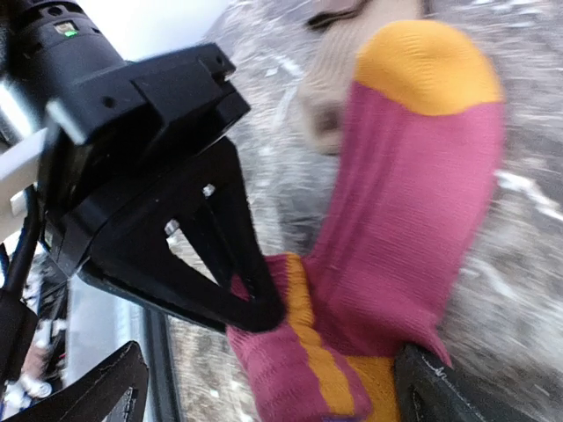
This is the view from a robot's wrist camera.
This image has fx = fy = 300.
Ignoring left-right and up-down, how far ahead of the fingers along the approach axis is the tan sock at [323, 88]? 12.0 cm
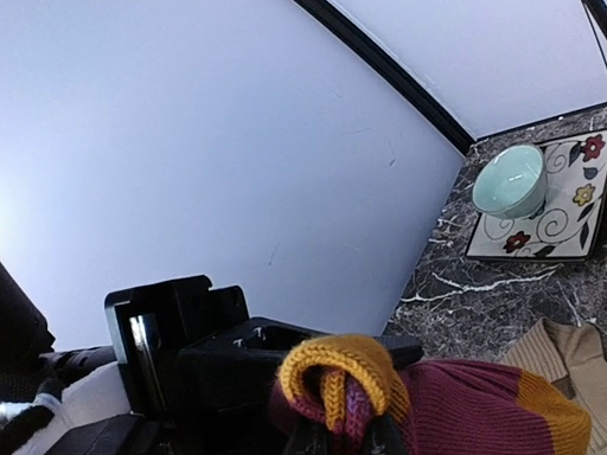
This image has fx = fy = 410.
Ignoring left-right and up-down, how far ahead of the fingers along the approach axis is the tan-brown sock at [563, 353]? 20.5 cm
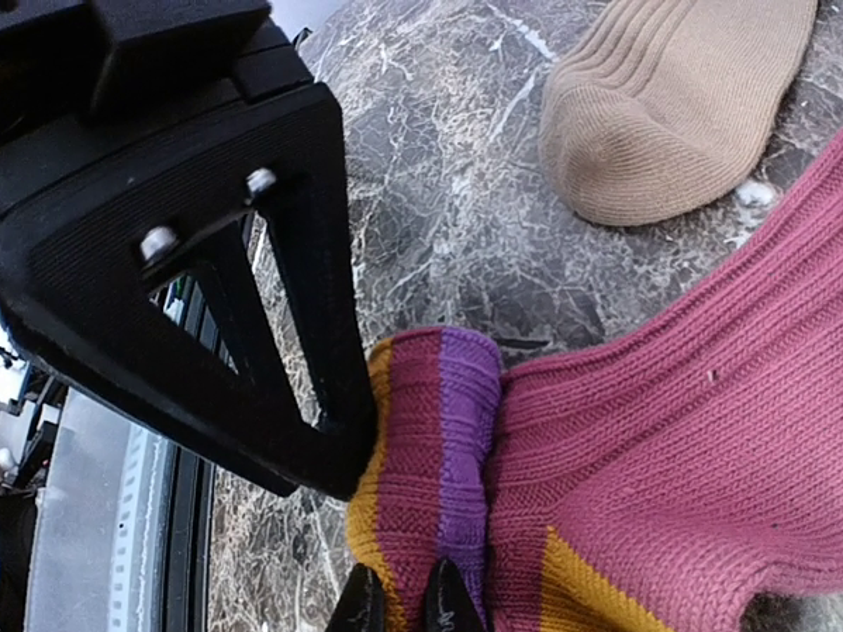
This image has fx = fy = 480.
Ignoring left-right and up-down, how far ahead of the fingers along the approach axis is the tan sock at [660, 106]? 6.2 cm
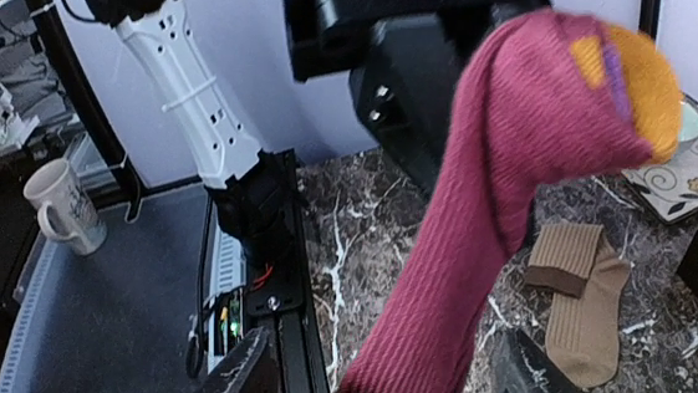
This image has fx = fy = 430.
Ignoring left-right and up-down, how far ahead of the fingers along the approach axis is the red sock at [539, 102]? 2.2 cm
